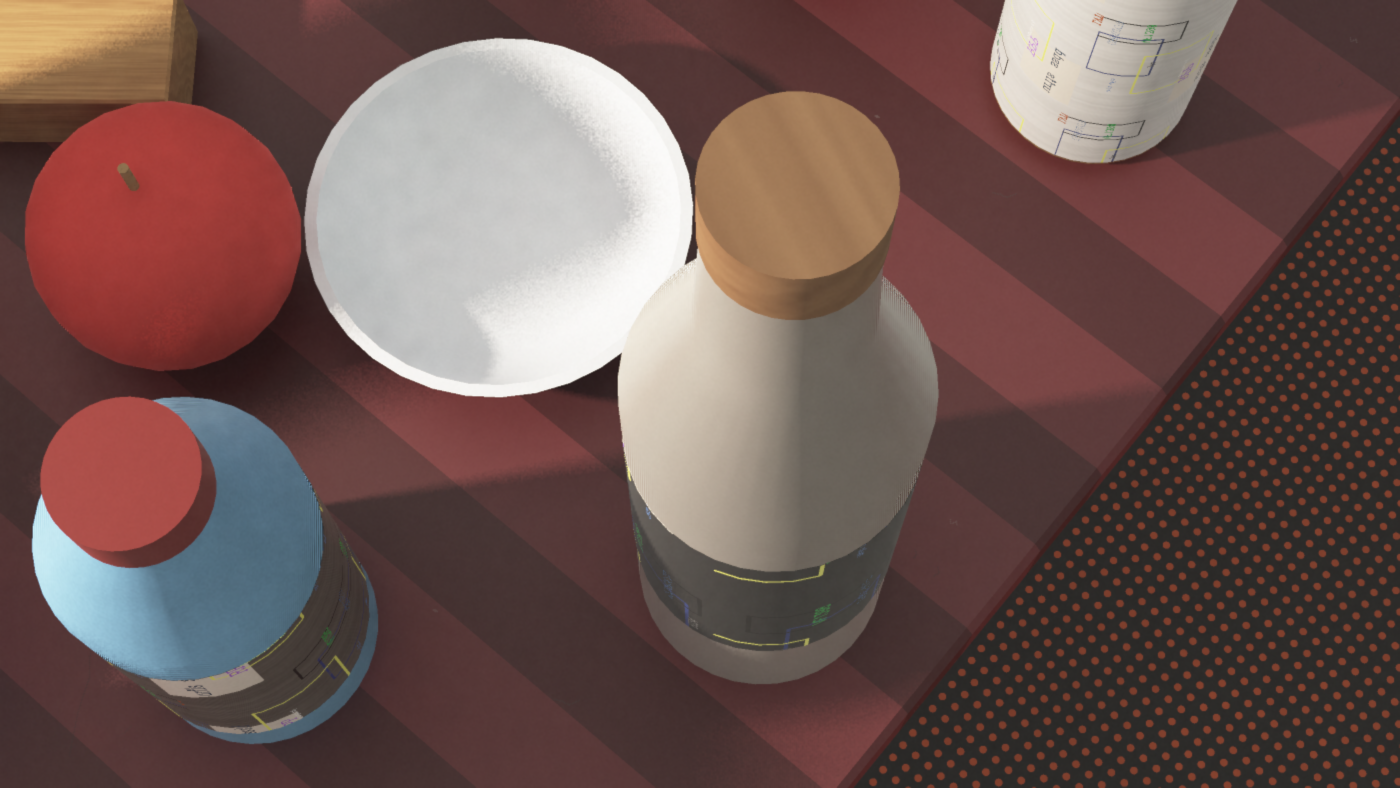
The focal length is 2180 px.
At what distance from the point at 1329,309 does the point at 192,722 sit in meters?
0.883

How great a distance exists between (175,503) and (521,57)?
192 mm

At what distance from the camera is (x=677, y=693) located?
1.733 ft

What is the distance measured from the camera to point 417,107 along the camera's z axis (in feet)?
1.833

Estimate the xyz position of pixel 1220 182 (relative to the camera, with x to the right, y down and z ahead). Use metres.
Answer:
(0.136, -0.055, 0.570)

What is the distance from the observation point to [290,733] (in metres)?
0.520

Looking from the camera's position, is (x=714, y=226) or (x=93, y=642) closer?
(x=714, y=226)

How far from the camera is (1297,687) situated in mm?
1173

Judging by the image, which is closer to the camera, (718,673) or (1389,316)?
(718,673)

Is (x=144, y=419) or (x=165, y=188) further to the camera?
(x=165, y=188)

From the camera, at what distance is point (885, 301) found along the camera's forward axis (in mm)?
377

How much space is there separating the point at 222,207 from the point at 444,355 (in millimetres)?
68

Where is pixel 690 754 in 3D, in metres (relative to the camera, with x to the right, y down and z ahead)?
(-0.002, 0.087, 0.524)

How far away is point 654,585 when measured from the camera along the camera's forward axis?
0.489 meters

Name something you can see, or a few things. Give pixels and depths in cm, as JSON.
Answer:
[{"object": "bottle", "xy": [203, 566], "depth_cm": 42.2}]

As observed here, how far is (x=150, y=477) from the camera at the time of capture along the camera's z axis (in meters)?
0.405

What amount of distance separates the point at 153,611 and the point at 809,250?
17.6cm

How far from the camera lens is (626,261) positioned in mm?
555
